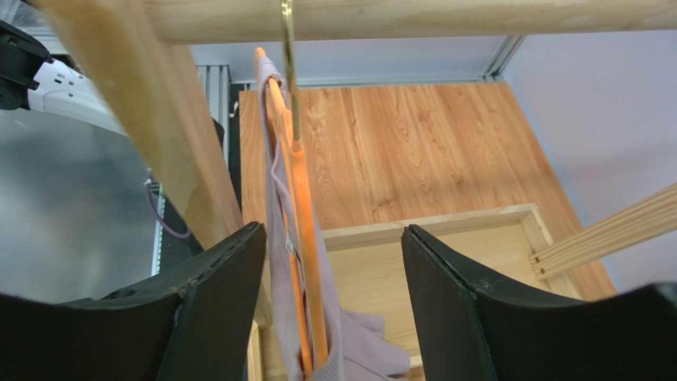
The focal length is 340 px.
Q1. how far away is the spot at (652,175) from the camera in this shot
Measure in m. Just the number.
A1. 0.591

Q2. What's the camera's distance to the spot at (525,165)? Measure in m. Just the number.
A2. 0.787

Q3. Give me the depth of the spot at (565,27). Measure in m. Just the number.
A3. 0.110

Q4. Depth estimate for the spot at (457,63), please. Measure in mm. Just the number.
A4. 940

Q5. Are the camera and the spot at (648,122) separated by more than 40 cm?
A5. yes

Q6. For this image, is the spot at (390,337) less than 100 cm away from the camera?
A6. yes

